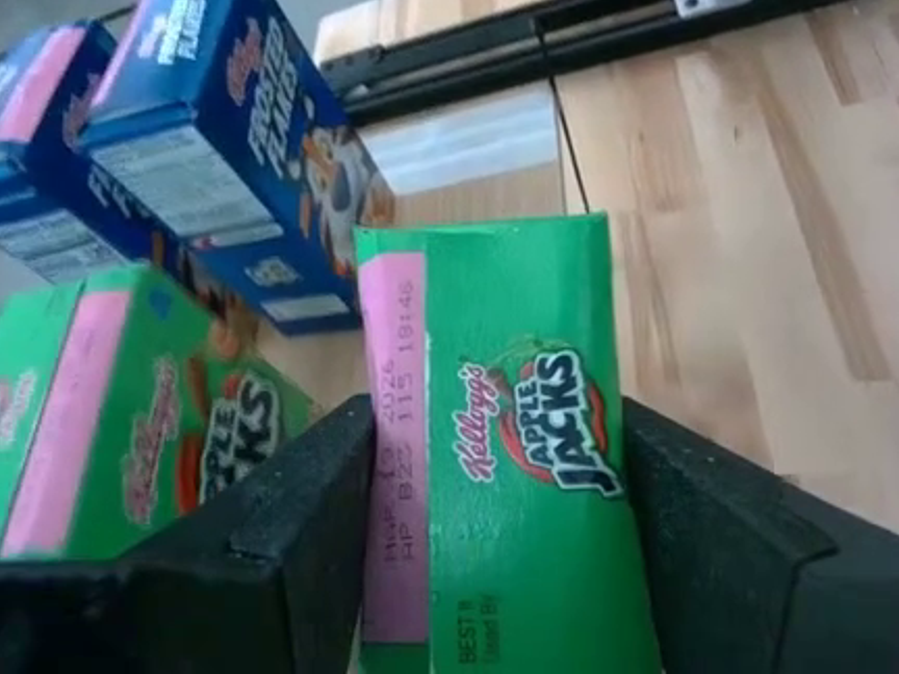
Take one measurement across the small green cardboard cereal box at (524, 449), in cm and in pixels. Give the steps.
Real size ≈ 3.3 cm
Edge pixels: (383, 460), (624, 443)
Size in the image = √((624 - 383)² + (460 - 443)²) = 242 px
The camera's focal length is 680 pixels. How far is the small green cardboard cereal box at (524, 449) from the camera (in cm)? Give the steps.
Distance = focal length · real size / size in the image = 680 · 3.3 / 242 = 9.3 cm
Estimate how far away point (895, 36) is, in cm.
42.8
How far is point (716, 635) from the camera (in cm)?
7.2
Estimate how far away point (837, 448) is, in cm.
32.1
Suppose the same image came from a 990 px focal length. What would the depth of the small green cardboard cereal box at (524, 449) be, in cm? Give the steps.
Distance = focal length · real size / size in the image = 990 · 3.3 / 242 = 13.5 cm
